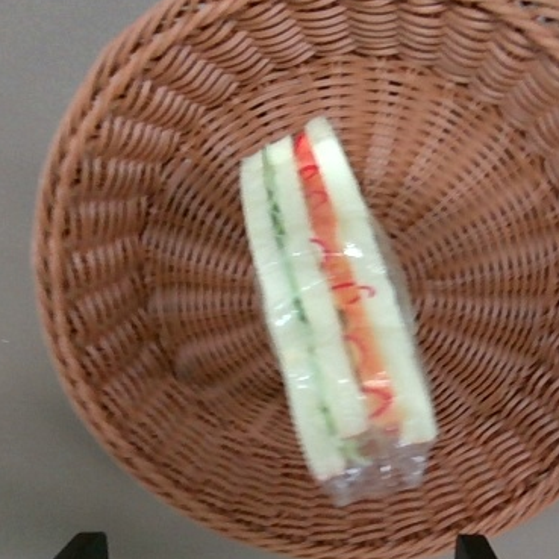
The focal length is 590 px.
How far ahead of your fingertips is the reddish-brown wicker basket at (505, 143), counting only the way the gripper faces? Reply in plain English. Looking down the gripper's axis, the fingertips are behind the reddish-brown wicker basket at (505, 143) by 0.135 metres.
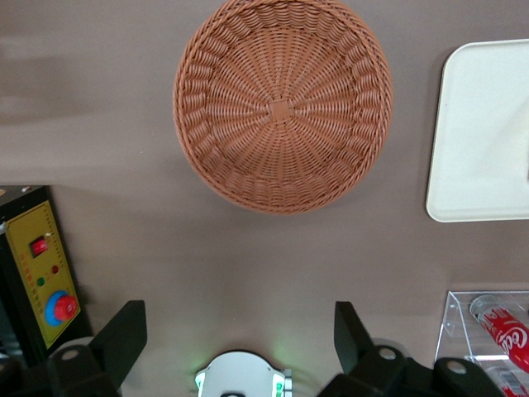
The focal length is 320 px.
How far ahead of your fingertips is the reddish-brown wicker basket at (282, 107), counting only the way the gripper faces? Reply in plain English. Looking down the gripper's axis, the fingertips are behind the reddish-brown wicker basket at (282, 107) by 0.328 metres.
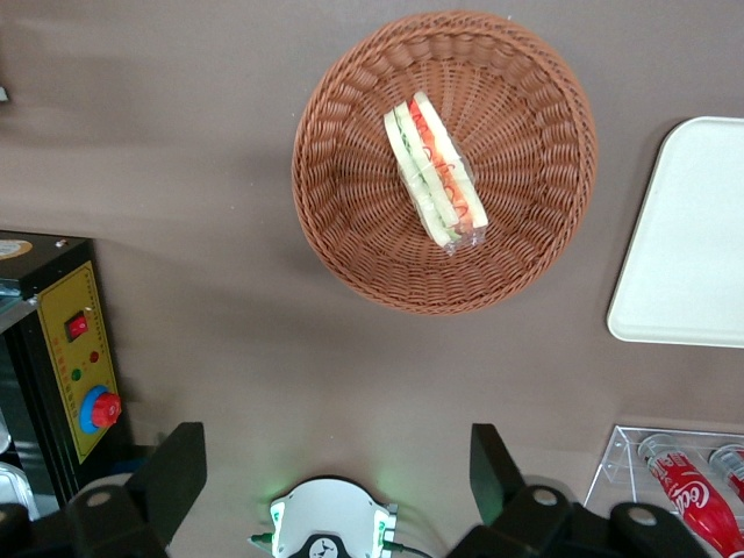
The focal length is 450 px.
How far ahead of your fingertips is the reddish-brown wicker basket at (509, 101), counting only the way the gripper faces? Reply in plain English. Looking down the gripper's axis, the fingertips are behind the reddish-brown wicker basket at (509, 101) by 0.312 metres.
